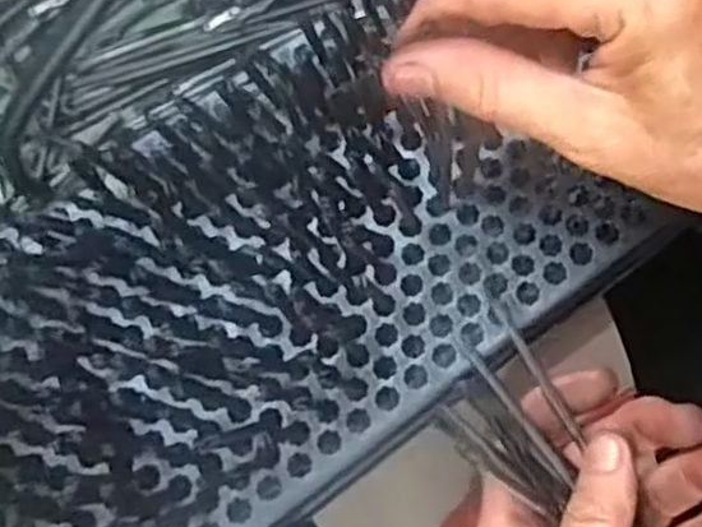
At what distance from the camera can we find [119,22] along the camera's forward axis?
1.471 ft

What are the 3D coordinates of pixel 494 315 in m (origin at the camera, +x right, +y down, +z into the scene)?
(0.050, 0.018, 0.310)

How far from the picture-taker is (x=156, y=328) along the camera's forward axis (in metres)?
0.33

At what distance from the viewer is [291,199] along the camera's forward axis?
1.086ft

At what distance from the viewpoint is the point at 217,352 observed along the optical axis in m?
0.33

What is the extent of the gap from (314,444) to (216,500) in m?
0.04

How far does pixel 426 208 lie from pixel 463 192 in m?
0.01

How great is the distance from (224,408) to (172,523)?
3.8 centimetres

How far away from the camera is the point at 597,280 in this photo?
31.1cm

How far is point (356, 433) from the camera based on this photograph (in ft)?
1.03

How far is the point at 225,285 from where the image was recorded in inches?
12.97

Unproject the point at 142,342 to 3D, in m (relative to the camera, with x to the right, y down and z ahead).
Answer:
(-0.068, 0.025, 0.328)

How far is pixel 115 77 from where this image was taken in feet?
1.43

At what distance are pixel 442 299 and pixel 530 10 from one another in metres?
0.13

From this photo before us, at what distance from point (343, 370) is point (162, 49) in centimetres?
20.0

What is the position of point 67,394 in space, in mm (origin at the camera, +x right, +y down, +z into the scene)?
(-91, 41, 328)

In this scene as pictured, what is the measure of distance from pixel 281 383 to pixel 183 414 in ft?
0.11

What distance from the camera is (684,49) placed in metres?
0.20
